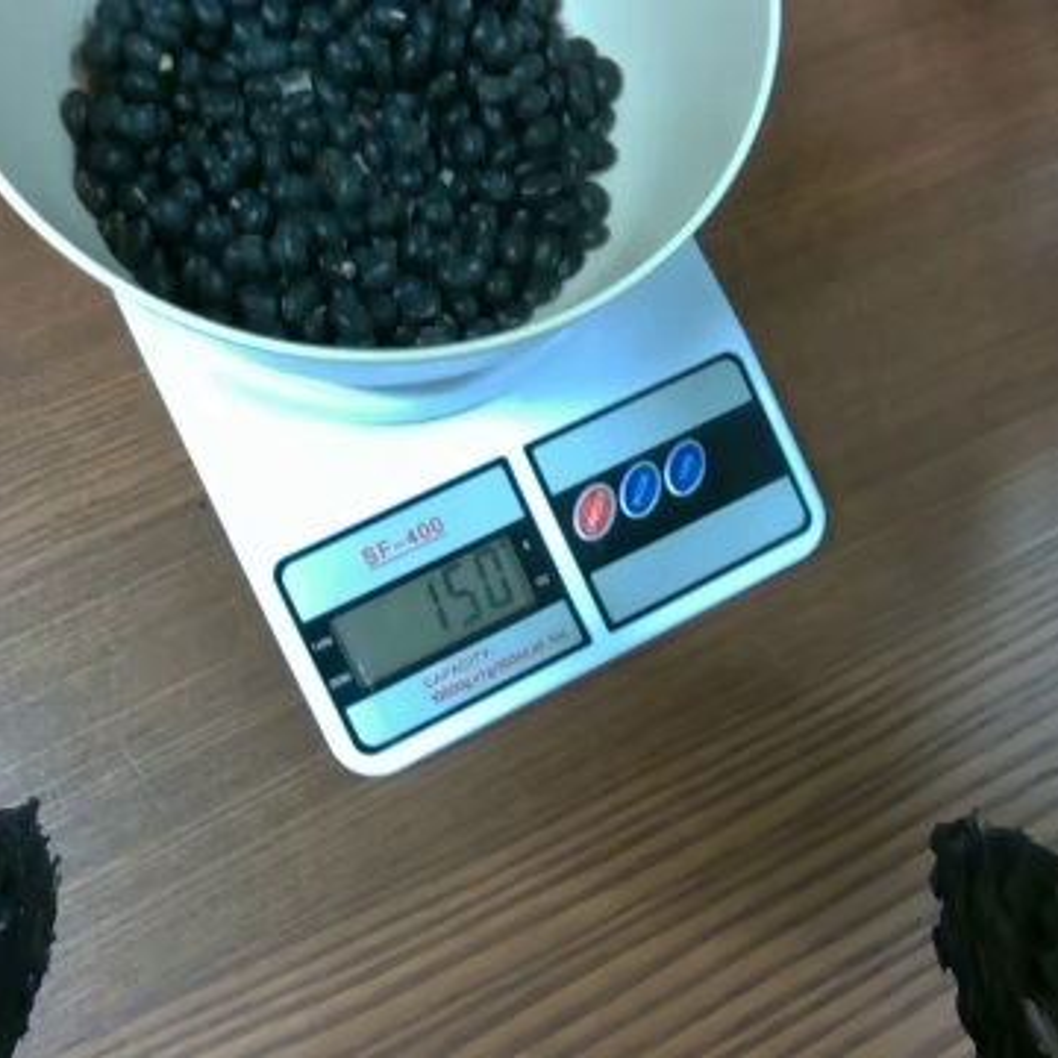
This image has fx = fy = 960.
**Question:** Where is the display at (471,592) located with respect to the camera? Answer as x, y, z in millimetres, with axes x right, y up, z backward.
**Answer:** (-12, -16, -255)

